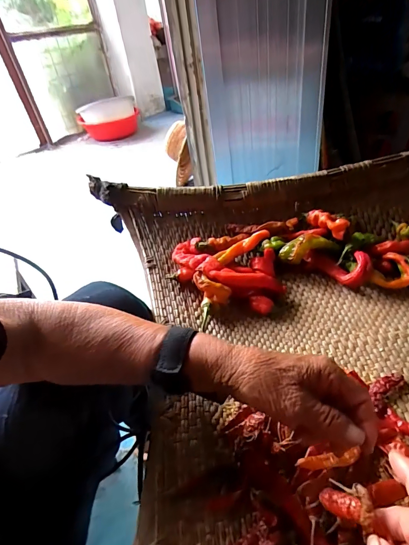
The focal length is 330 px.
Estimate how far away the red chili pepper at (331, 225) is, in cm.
54.0
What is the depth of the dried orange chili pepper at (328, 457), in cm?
31.0
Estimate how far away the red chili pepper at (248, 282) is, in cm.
47.5
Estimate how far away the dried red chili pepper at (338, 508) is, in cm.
23.3
